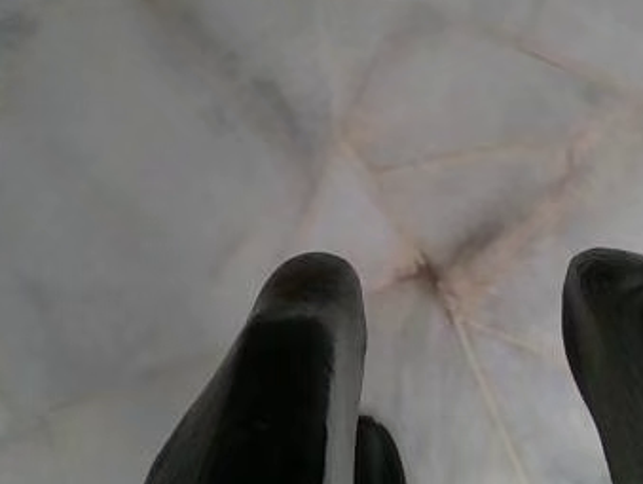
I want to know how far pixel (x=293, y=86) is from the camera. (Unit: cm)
70.3

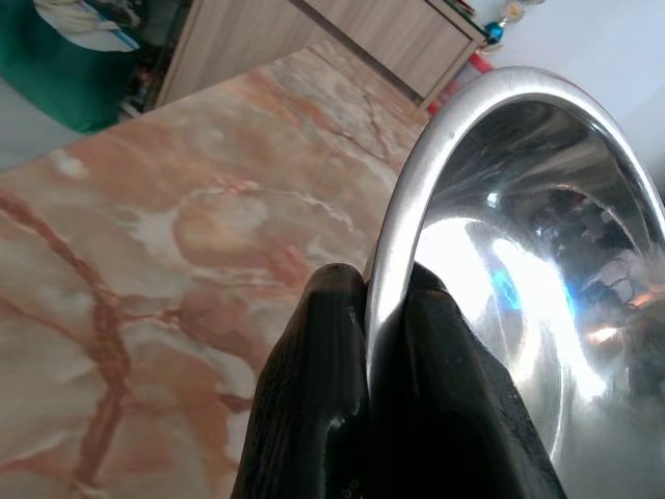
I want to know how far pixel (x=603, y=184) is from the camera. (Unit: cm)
15.3

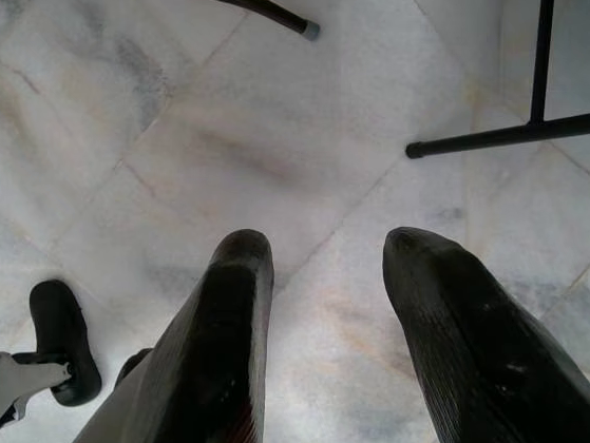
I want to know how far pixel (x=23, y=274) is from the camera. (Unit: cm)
66.1

